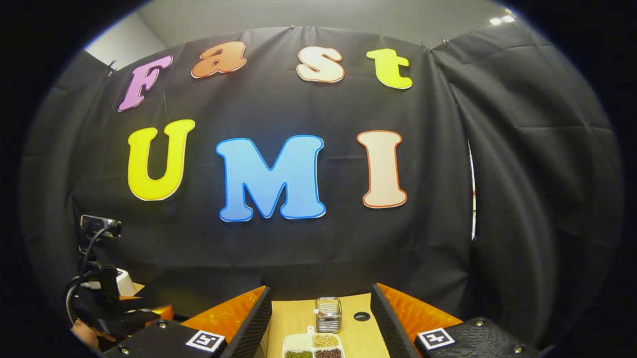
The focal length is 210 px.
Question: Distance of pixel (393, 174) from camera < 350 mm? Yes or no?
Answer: No.

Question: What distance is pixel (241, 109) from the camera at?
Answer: 632 mm.

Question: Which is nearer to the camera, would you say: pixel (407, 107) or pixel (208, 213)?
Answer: Pixel (208, 213).

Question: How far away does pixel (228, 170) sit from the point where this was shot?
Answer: 614 mm.

